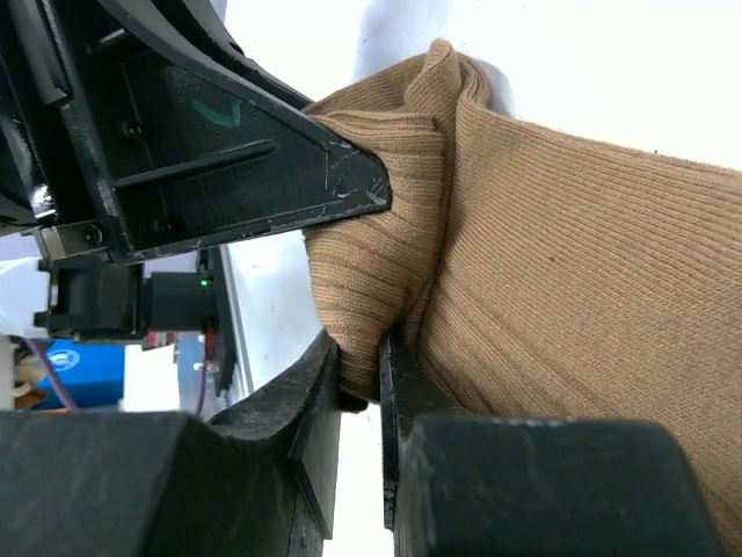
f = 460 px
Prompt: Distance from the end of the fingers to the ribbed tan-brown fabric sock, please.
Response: Looks like 2.9 inches.

